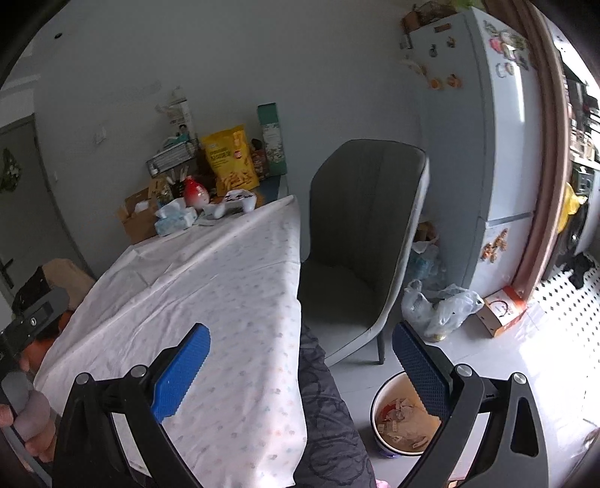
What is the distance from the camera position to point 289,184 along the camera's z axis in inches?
44.93

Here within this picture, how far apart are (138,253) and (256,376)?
64.0 centimetres

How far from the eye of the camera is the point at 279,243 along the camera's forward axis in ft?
1.721

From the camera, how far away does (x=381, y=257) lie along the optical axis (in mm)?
620

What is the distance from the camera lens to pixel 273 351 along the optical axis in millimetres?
295

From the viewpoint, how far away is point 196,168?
1.007m

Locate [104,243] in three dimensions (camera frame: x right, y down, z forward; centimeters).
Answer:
(-148.8, -10.7, 127.4)

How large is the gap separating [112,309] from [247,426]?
476 millimetres

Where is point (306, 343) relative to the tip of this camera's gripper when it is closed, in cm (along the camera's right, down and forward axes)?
(1.4, 16.6, 39.0)

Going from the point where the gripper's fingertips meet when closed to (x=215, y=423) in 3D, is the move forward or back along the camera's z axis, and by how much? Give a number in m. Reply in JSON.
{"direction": "forward", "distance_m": 0.083}

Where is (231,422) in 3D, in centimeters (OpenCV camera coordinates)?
(-8.2, 19.5, 21.3)

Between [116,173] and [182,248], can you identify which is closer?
[182,248]

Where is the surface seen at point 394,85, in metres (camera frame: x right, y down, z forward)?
(0.468, -0.851, 0.832)

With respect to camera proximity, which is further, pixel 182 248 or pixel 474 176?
pixel 474 176

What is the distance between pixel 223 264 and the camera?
19.52 inches

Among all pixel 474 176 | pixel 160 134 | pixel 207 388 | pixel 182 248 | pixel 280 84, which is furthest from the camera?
pixel 160 134

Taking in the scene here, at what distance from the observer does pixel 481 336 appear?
33.93 inches

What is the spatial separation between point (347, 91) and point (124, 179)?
134.8 cm

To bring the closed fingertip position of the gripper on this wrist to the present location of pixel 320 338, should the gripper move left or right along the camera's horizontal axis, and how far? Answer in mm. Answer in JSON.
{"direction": "right", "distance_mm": 57}

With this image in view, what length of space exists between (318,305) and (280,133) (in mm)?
762

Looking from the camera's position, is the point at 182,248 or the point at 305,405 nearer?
the point at 305,405

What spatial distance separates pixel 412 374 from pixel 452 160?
1055mm

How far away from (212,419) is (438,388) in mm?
267

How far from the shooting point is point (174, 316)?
1.255 feet

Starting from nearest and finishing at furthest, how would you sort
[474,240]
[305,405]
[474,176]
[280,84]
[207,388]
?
1. [207,388]
2. [305,405]
3. [474,176]
4. [474,240]
5. [280,84]

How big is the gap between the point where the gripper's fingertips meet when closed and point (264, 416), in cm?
17.6

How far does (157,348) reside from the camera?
12.62 inches
